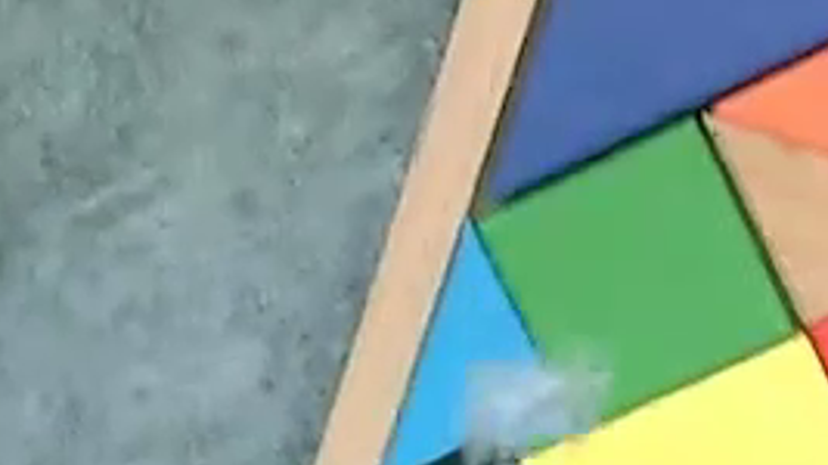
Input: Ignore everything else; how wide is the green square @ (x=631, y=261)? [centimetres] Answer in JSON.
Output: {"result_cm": 3.5}
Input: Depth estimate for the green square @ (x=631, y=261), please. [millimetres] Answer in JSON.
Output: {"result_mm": 203}
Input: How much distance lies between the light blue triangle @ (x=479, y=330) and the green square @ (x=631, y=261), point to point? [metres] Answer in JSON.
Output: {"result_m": 0.025}
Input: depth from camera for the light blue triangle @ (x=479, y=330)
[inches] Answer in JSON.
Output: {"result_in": 8.2}
